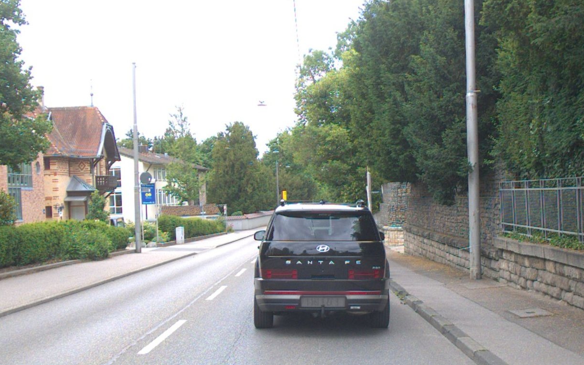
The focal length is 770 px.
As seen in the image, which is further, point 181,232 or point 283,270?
point 181,232

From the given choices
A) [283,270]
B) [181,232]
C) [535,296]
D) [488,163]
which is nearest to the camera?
[283,270]

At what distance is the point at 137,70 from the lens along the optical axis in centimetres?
3902

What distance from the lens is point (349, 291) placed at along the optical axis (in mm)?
9763

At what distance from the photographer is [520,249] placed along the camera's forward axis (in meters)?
13.8

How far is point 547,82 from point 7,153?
16075 mm

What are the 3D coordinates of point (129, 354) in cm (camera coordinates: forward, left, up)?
(899, 188, -189)

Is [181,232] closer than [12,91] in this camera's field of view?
No

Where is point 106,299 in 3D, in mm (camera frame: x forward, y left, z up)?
(16865, 4008, -2411)

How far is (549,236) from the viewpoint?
12.7m

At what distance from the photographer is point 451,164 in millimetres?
16907

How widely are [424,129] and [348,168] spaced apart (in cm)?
3067

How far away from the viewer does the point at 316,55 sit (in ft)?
214

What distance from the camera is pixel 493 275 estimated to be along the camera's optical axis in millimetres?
16107

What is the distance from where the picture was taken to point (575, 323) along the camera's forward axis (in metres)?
9.74

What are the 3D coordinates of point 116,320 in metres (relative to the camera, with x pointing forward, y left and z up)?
(12.55, 2.83, -2.13)

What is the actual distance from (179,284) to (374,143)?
8167mm

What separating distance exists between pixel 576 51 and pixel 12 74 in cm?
1792

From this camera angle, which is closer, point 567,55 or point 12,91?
point 567,55

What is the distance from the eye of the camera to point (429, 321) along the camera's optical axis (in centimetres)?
1154

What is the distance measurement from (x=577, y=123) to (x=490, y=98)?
21.6 feet

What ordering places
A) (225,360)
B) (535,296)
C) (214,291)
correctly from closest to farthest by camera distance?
(225,360), (535,296), (214,291)

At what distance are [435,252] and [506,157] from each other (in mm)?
8683
